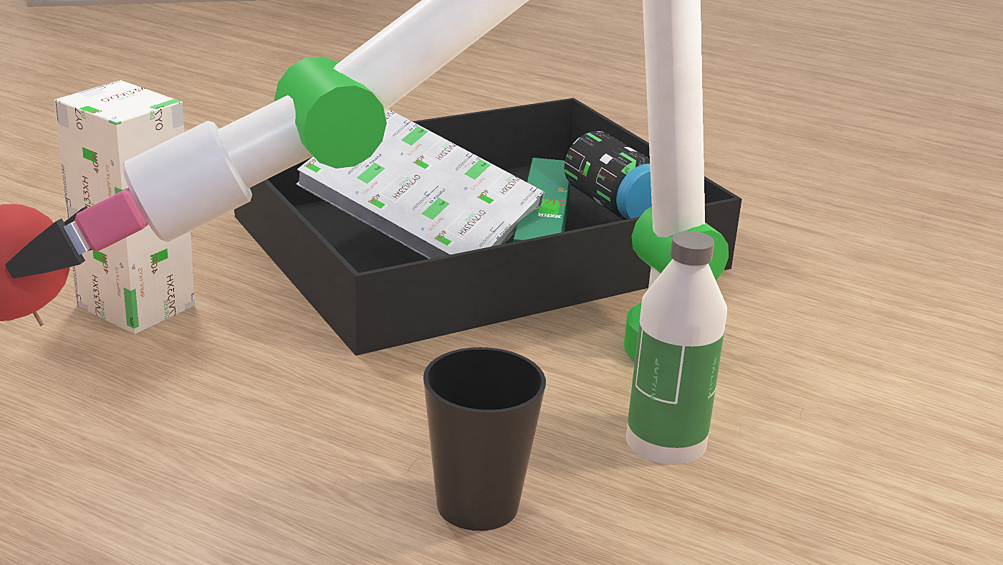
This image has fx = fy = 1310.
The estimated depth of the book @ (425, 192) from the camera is 123 centimeters.
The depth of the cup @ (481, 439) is 86 centimeters.
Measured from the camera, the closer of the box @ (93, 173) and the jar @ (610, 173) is the box.
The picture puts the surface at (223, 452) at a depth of 97 centimeters.
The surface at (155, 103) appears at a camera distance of 106 centimeters.
